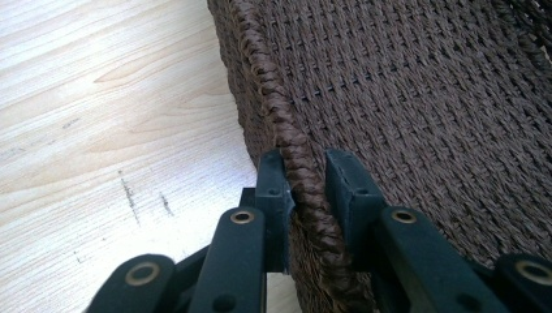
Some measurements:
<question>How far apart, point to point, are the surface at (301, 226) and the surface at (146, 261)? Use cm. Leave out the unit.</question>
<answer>4.7</answer>
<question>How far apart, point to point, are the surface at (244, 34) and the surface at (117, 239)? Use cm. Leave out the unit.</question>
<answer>15.6</answer>
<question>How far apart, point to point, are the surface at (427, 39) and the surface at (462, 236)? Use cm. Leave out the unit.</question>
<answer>15.9</answer>
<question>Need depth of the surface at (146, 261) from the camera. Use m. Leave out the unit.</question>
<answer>0.063</answer>
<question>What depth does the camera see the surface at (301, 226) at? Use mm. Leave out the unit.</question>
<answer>91</answer>
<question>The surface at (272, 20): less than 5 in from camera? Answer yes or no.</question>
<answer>no</answer>
